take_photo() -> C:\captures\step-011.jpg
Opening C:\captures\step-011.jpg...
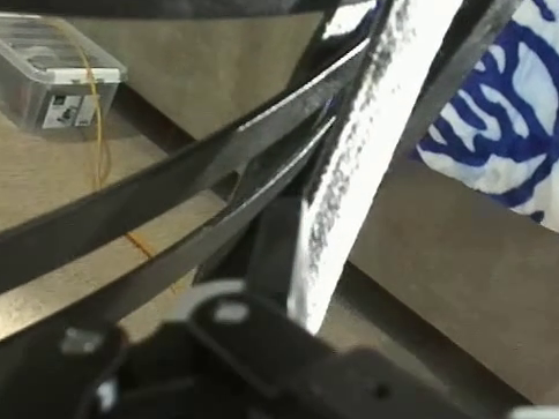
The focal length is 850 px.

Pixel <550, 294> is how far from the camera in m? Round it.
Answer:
1.3
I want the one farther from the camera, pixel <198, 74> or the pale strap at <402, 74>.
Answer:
pixel <198, 74>
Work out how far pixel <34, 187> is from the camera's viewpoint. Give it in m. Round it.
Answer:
1.6
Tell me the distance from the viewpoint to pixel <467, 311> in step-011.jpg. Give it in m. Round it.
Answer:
1.4
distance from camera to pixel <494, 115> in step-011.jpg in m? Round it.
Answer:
1.2
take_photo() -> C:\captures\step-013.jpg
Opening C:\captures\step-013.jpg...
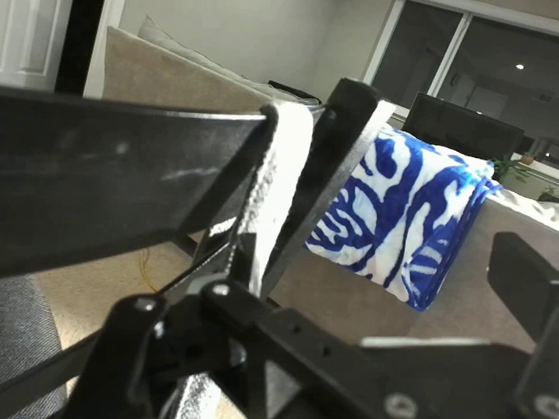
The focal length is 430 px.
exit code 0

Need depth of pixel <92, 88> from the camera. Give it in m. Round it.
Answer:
3.1
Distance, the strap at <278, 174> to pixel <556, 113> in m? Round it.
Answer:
4.5
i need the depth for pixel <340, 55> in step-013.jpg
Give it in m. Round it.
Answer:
4.5
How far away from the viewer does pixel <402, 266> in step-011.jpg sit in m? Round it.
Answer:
1.5
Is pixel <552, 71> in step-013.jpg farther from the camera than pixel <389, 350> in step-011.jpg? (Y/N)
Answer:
Y
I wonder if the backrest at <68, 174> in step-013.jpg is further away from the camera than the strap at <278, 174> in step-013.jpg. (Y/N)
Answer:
N
